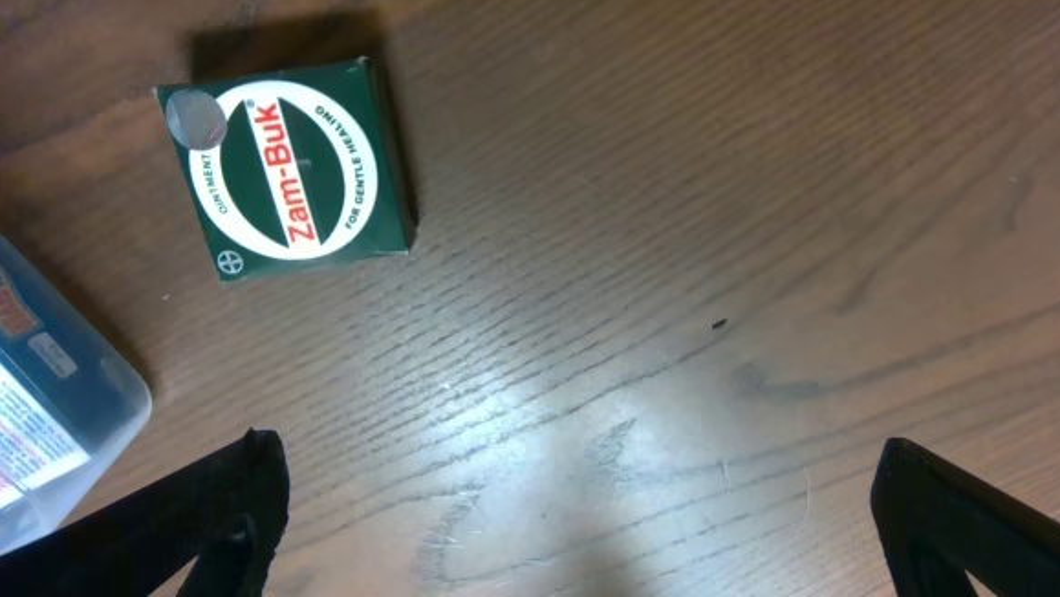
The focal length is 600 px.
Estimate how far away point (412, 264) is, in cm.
22.4
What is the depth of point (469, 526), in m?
0.27
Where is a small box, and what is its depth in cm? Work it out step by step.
Pixel: (284, 138)
Edges: (188, 184), (396, 153)
Size in pixels = sqrt((396 - 188)**2 + (184 - 153)**2) = 210 px
Physical size ~ 6.3 cm
Distance from the camera = focal length * physical size / size in pixels = 600 * 6.3 / 210 = 18.0 cm
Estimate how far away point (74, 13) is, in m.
0.18
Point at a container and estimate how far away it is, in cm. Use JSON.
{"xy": [74, 392], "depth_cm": 20.1}
